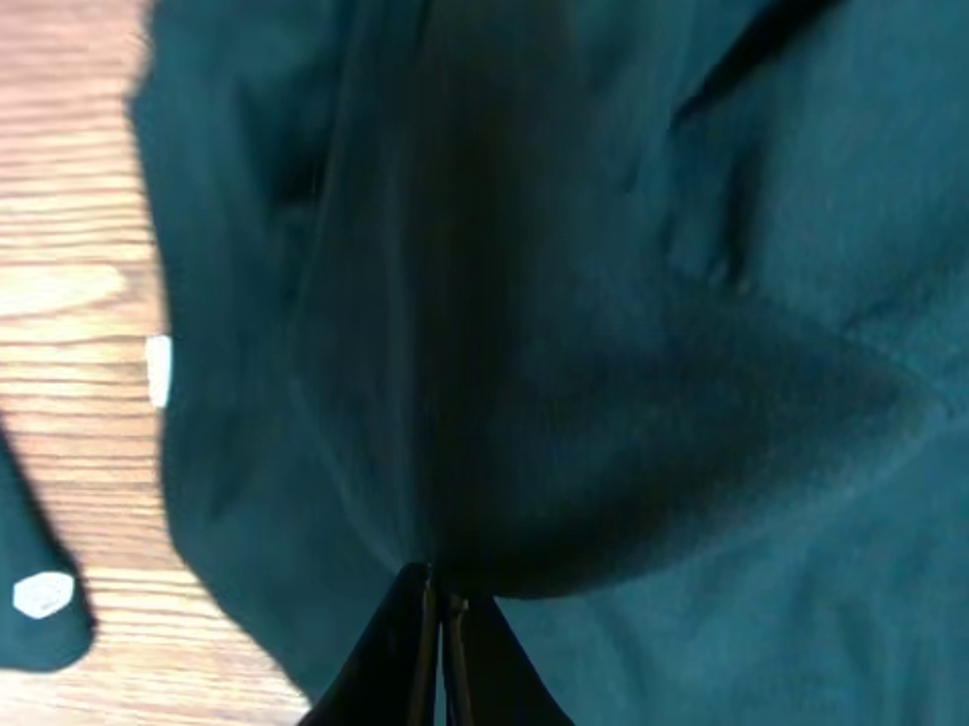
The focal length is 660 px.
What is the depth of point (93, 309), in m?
0.224
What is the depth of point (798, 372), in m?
0.189
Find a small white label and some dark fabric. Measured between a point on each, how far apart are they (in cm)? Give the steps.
Small white label: pixel (43, 591), depth ~ 25.7 cm
Dark fabric: pixel (626, 261), depth ~ 19.2 cm
Difference in the image plane ~ 24.4 cm
Depth difference = 25.7 - 19.2 = 6.5 cm
Distance = sqrt(difference in the image plane**2 + depth difference**2) = sqrt(24.4**2 + 6.5**2) = 25.3 cm
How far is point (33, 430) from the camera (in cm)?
24.5
